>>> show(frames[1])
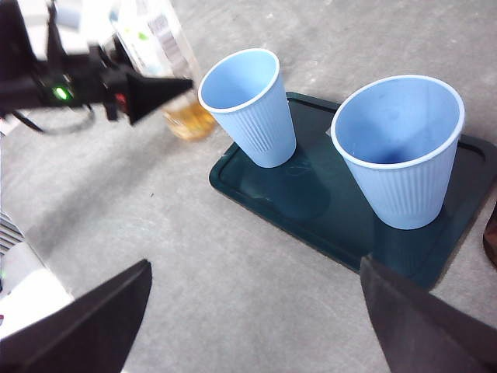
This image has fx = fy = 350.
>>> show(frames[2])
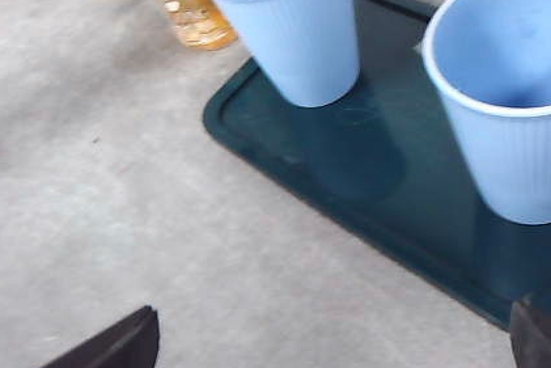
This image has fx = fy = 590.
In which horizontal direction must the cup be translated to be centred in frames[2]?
Left
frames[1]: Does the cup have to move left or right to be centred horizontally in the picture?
Left
